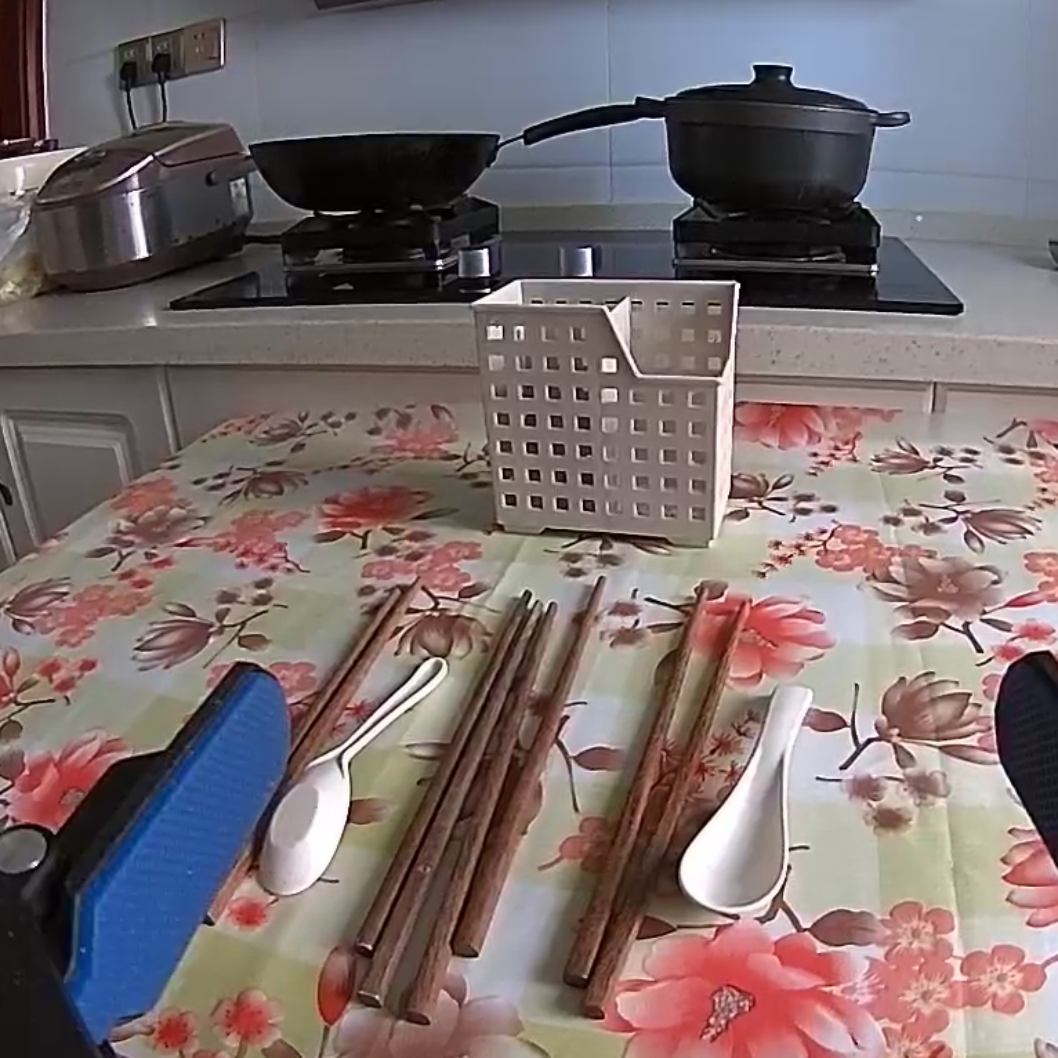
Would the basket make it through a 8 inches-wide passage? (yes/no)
yes
